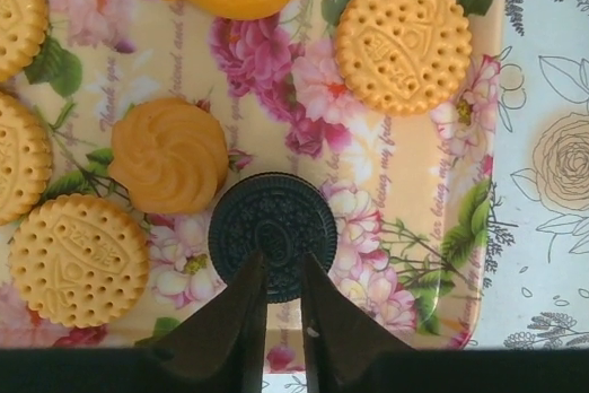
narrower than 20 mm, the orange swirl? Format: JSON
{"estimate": false}
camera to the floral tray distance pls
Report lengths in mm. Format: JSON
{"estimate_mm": 185}
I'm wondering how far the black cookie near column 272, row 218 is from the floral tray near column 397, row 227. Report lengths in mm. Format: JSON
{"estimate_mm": 50}
